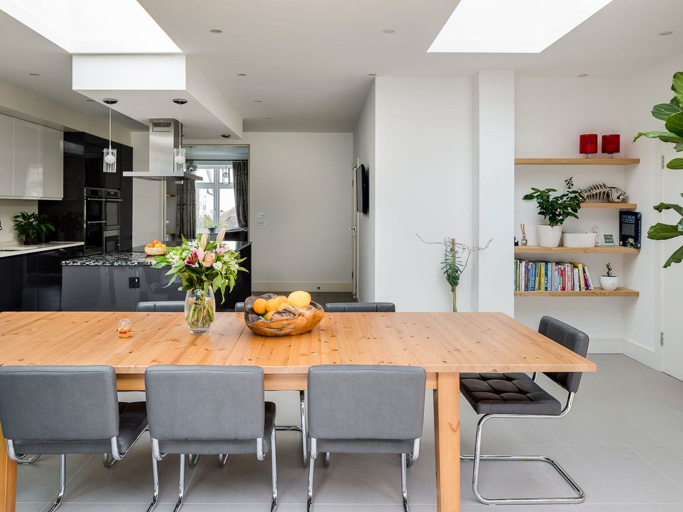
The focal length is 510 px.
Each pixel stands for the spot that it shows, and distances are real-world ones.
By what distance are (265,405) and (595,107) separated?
442 centimetres

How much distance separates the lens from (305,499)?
2.41m

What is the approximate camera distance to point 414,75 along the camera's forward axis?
4910 millimetres

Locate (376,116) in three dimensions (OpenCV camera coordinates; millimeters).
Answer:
(340, -1346, 4932)

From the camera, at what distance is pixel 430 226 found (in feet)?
16.5

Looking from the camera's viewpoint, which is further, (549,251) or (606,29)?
(549,251)

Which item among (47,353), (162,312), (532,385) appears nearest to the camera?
(47,353)

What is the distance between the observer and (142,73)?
428cm

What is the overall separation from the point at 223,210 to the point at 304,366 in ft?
24.8

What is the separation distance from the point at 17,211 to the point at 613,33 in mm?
6481

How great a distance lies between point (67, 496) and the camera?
7.80 feet

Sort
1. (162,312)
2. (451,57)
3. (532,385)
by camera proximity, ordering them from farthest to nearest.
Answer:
(451,57) → (162,312) → (532,385)

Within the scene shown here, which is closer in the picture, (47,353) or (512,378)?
(47,353)

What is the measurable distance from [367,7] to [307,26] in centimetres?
51

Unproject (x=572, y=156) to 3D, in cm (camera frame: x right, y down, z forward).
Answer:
(223, -96, 500)

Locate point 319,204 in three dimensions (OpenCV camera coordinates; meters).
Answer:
(-0.37, -0.88, 8.67)

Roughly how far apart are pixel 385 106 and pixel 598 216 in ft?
7.68

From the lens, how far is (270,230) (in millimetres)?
8691

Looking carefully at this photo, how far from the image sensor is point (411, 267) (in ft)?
16.6

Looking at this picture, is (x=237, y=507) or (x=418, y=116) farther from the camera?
(x=418, y=116)

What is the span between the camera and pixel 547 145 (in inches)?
197

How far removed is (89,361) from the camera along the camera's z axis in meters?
2.02

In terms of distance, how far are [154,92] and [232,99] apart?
5.37 feet
